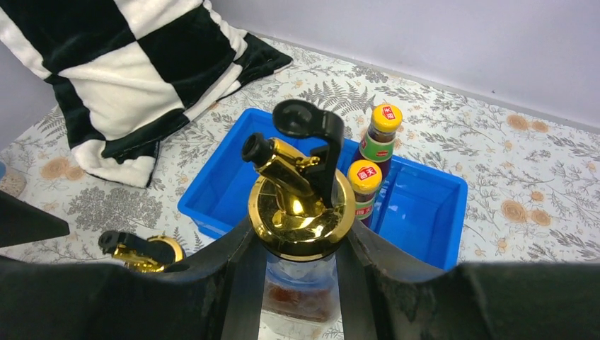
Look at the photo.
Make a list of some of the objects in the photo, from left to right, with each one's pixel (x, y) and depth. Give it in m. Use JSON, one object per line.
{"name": "black and white checkered blanket", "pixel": [124, 76], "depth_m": 0.482}
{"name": "sauce bottle with yellow cap", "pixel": [364, 177], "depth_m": 0.291}
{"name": "sauce bottle with yellow cap", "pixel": [376, 146], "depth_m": 0.357}
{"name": "blue plastic tray", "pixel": [419, 209], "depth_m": 0.483}

